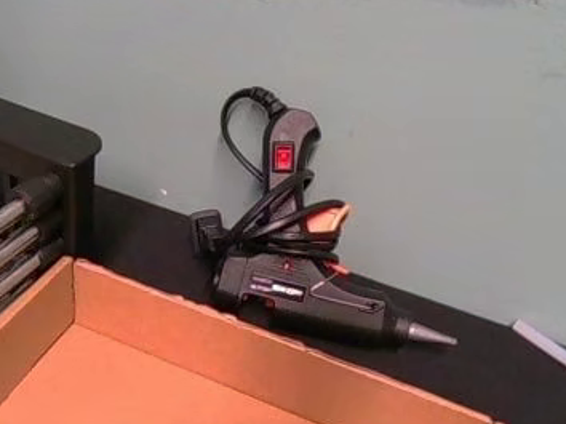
Q1. Please determine whether the spot at pixel (2,60) is closer to the camera than the spot at pixel (210,364).
A1. no

Q2. Quick one: depth of the spot at pixel (154,250)?
A2. The camera is separated from the spot at pixel (154,250) by 36.2 centimetres.

Q3. How far does the spot at pixel (475,373) sit from the spot at pixel (210,364)?
A3. The spot at pixel (475,373) lies at a distance from the spot at pixel (210,364) of about 13.7 centimetres.

Q4. Would you say the spot at pixel (21,12) sits under 60 centimetres away from the camera?
A4. yes

Q5. How far back from the lens is the spot at pixel (442,103)?
A5. Looking through the camera, the spot at pixel (442,103) is about 30.9 centimetres away.

